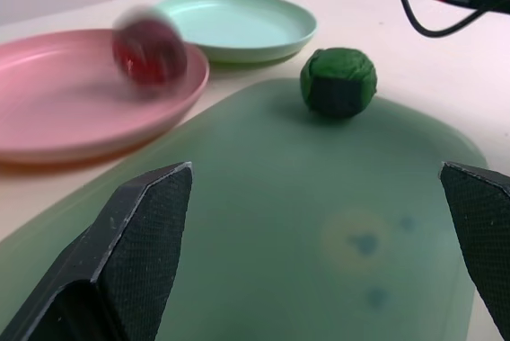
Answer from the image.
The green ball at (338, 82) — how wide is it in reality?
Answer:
approx. 5.7cm
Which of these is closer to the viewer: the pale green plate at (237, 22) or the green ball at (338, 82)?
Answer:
the green ball
